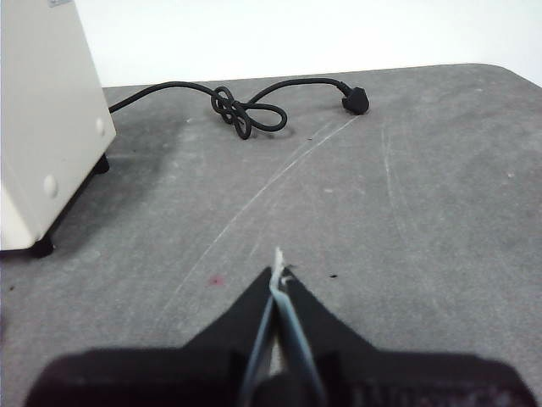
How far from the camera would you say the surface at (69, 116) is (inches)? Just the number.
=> 13.4
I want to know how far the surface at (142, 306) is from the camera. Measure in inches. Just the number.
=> 10.6
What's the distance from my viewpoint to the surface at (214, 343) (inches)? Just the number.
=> 3.1
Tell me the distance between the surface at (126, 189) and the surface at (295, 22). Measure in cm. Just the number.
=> 42.6
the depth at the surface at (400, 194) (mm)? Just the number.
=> 366
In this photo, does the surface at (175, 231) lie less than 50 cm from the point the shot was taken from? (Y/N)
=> Y
